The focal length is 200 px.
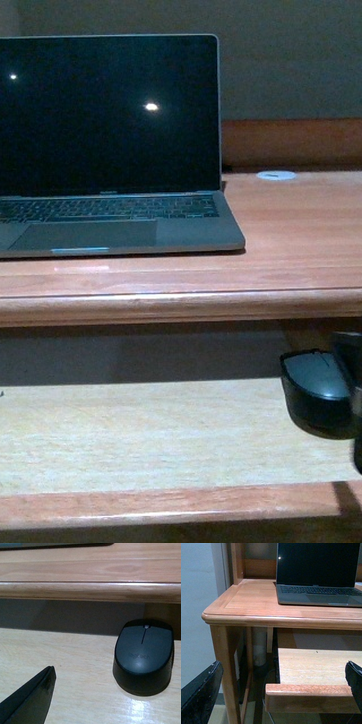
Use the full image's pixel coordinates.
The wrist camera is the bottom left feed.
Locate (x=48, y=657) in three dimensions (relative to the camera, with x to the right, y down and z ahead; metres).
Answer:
(-0.052, 0.030, 0.255)

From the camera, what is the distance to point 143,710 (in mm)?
182

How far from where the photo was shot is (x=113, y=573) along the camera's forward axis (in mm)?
201

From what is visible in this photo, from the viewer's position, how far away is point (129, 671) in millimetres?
182

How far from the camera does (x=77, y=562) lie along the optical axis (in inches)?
9.13

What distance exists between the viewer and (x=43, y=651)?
263 millimetres

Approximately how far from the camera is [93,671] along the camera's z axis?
8.85 inches

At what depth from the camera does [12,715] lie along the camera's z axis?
0.236 ft

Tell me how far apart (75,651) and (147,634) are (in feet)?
0.302

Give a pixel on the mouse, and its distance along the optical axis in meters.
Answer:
(143,654), 0.187 meters

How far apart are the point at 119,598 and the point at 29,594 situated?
0.338 ft

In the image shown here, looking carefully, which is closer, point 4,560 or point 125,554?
point 125,554

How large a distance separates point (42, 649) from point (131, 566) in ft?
0.500

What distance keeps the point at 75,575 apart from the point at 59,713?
0.465 ft

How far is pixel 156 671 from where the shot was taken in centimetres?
17.5

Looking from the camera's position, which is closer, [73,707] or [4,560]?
[73,707]

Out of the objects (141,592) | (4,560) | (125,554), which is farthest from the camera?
(4,560)

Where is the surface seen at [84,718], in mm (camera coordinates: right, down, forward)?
(-5, 80, 192)
